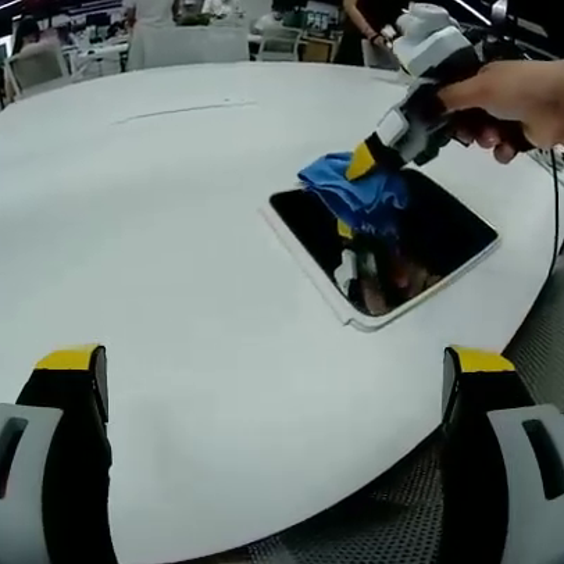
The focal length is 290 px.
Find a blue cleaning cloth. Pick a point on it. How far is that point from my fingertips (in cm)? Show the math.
Where the fingertips would meet: at (265, 354), depth ≈ 12.4 cm
Blue cleaning cloth: at (368, 202), depth ≈ 26.7 cm
Forward = object depth − fingertip depth = 26.7 − 12.4 = 14.3 cm
Right of the fingertips ≈ 9.5 cm
Down from the fingertips ≈ -8.7 cm
Straight-line distance = √(forward² + right² + down²) = √(14.3² + 9.5² + (-8.7)²) = 19.2 cm
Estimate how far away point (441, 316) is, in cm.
21.0
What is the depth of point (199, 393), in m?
0.163
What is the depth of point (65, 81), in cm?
144.9
